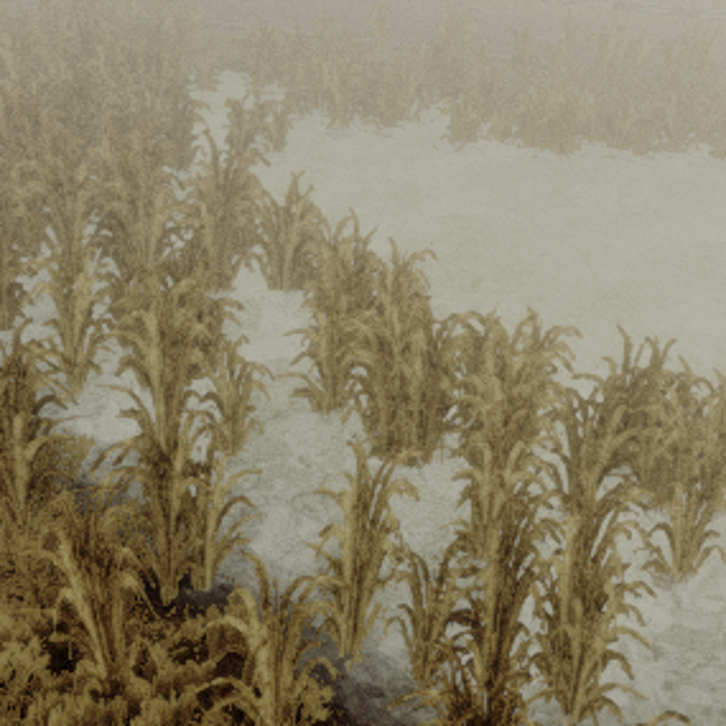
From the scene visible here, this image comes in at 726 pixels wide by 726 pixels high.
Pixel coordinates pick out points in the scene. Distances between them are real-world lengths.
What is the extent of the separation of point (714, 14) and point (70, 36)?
20.4 meters

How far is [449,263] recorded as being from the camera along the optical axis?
42.2 feet

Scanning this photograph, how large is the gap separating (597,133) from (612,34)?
9.34 ft

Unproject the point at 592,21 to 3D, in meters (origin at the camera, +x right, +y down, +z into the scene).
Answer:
(8.46, -12.55, 28.15)

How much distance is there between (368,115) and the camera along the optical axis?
17710mm

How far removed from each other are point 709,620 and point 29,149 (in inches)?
436

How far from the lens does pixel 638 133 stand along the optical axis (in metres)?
15.7

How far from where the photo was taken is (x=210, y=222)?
10.1 metres

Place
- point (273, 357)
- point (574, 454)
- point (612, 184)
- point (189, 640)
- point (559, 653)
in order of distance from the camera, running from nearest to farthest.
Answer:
point (559, 653) < point (189, 640) < point (574, 454) < point (273, 357) < point (612, 184)

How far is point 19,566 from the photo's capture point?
6.28m

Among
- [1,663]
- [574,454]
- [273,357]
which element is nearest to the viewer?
[1,663]

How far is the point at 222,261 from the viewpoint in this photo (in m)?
10.7

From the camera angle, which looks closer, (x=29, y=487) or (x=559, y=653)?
(x=559, y=653)

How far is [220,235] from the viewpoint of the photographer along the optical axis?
10.5 m

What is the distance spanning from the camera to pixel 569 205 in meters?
15.0

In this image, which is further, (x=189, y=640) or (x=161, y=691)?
(x=189, y=640)

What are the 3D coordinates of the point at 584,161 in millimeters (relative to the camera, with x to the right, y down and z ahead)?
(4949, -4478, 17217)

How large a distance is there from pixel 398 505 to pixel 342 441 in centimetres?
114

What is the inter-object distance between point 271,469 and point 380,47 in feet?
49.3

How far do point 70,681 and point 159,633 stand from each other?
0.66m

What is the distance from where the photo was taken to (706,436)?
281 inches

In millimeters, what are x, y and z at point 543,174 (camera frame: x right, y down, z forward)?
(3850, -3987, 16473)

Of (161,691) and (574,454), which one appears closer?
(161,691)
